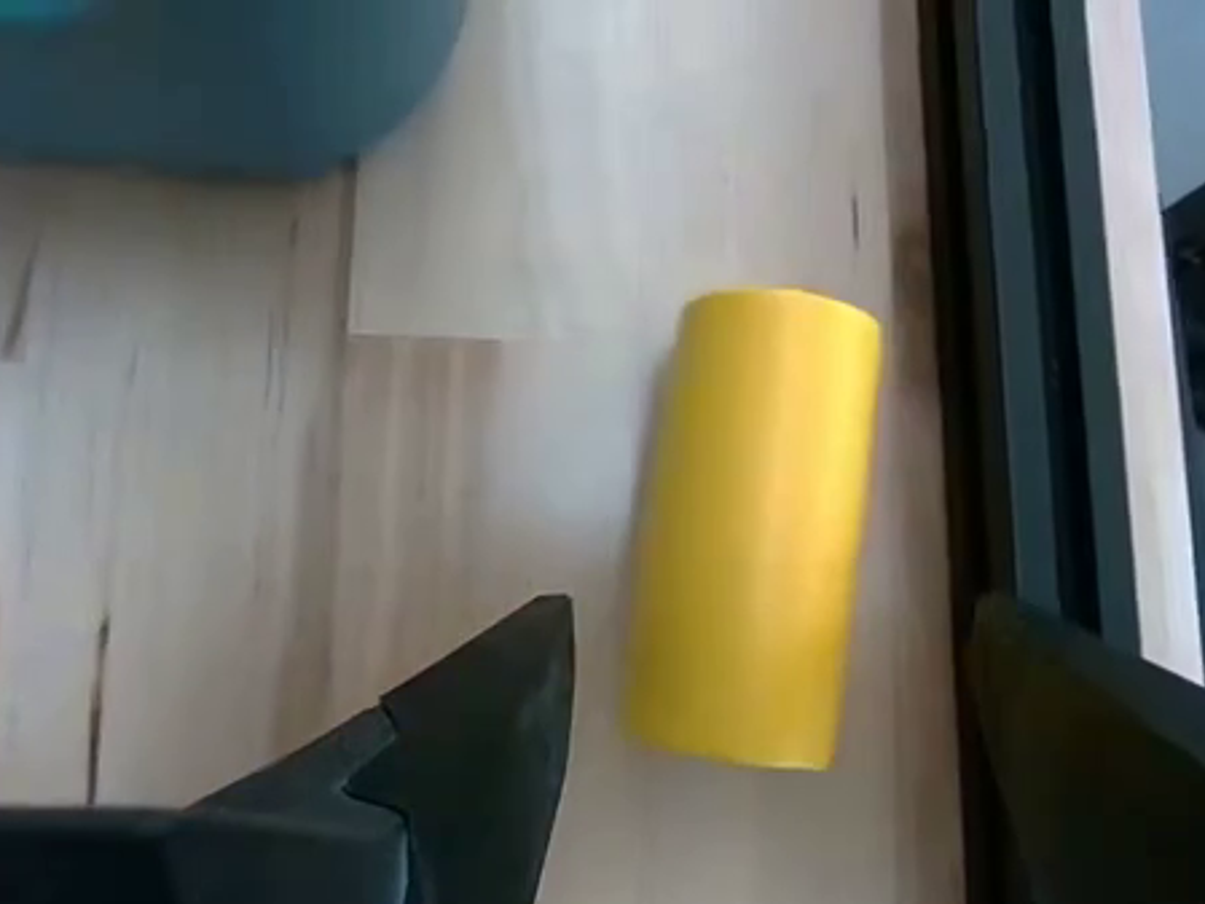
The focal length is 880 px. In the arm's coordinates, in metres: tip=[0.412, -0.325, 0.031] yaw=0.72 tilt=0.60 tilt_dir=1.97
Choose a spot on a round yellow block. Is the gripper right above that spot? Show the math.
Round yellow block: at (760, 460)
Going straight down, the gripper lands at: (756, 641)
Error right in the picture: about 0.000 m
Error up in the picture: about 0.024 m
Picture right, in the arm's axes = (cos(yaw), sin(yaw)) = (cos(0.72), sin(0.72)) = (0.752, 0.659)
Picture up, in the arm's axes = (-sin(yaw), cos(yaw)) = (-0.659, 0.752)
Move = error right * picture right + error up * picture up = 0.000 * (0.752, 0.659) + 0.024 * (-0.659, 0.752) = (-0.016, 0.018) m
Target = tip + move = (0.412, -0.325) + (-0.016, 0.018) = (0.396, -0.307) m
Distance to move = sqrt((-0.016)^2 + 0.018^2) = 0.024 m
Lined up (within 0.02 m)? 0.024 >= 0.02, so no
